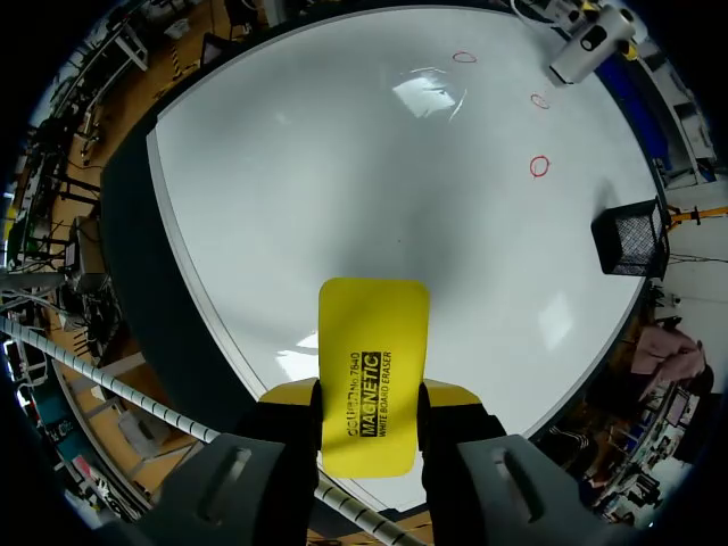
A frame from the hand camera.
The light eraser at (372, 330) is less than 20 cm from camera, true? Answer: yes
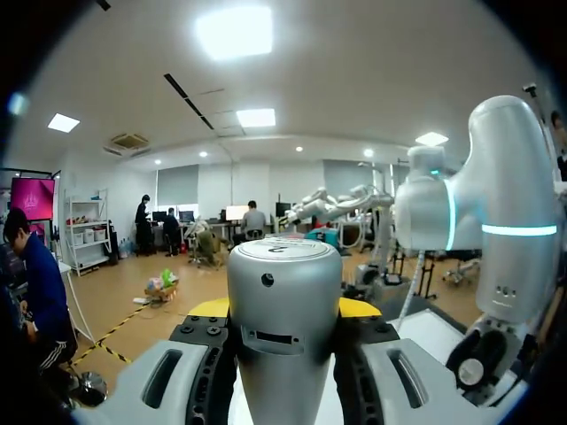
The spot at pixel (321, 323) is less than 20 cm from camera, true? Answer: yes
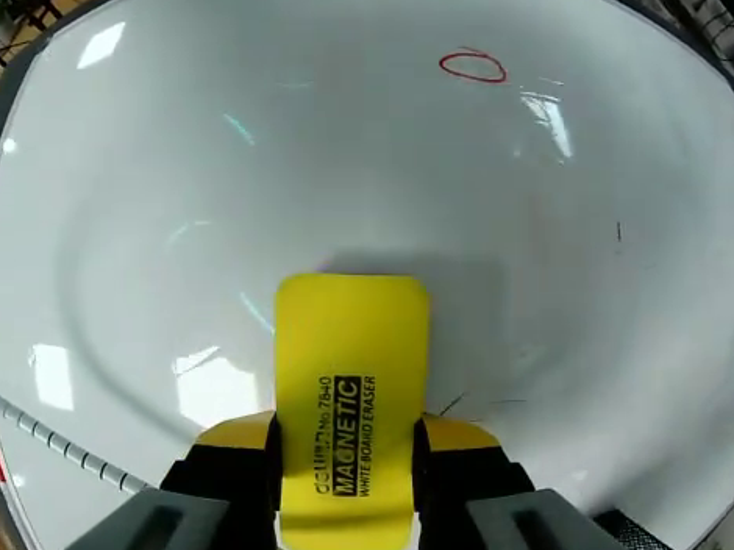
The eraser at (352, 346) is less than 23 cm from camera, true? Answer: yes
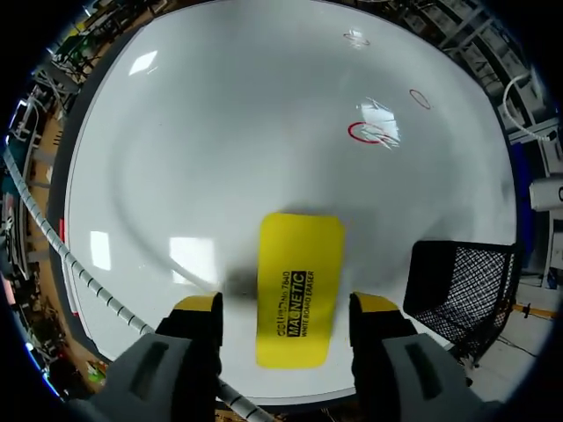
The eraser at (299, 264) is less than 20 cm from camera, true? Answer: yes
